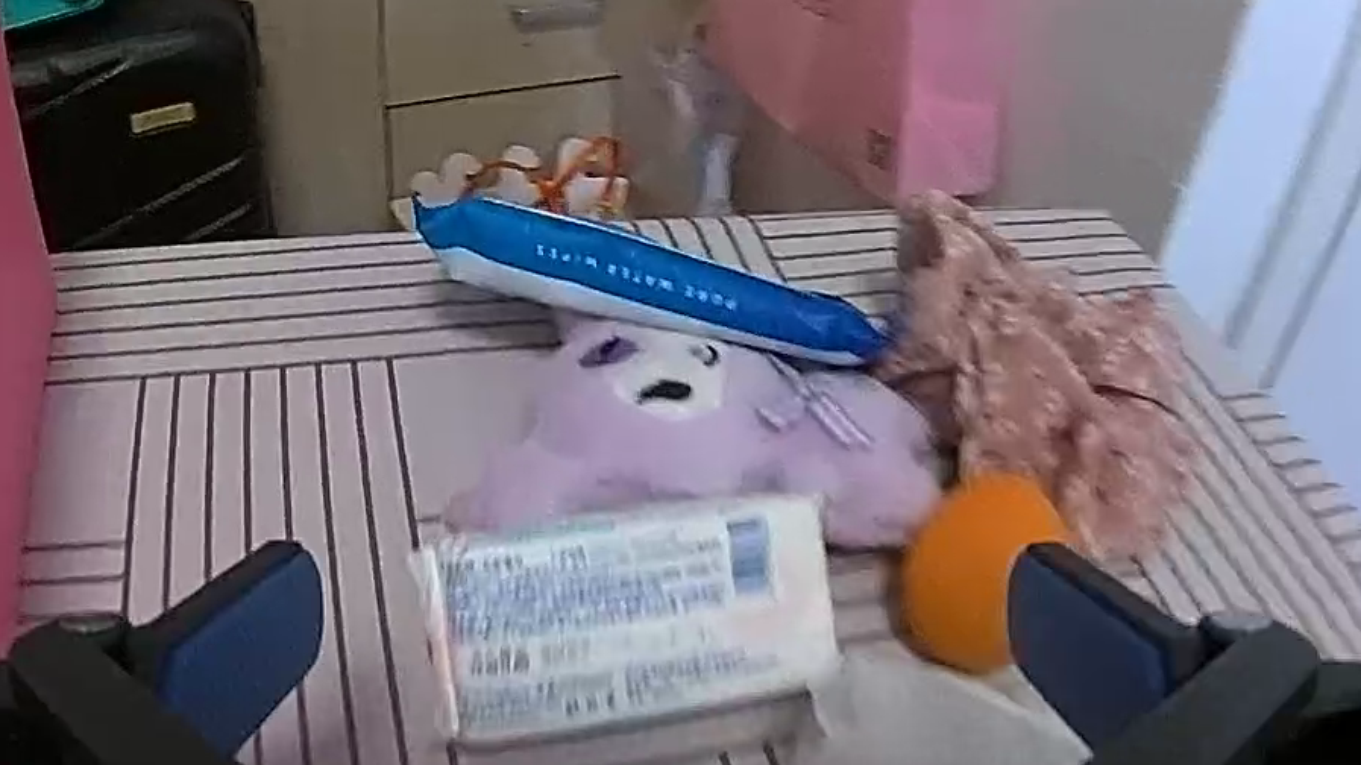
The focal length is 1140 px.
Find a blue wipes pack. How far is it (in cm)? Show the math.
Location: (642, 272)
Opposite edges: (410, 227), (888, 335)
Span in pixels = √((888 − 410)² + (335 − 227)²) = 490 px
Actual span ≈ 12.2 cm
Depth = focal length × actual span / span in pixels = 1140 × 12.2 / 490 = 28.4 cm
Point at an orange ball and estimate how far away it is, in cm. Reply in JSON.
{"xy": [974, 576], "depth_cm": 23.7}
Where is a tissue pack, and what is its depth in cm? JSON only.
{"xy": [633, 629], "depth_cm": 21.6}
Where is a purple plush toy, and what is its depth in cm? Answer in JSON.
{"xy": [686, 416], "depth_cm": 25.5}
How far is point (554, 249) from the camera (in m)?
0.28
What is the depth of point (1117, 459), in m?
0.28
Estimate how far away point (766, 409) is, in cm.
26.4
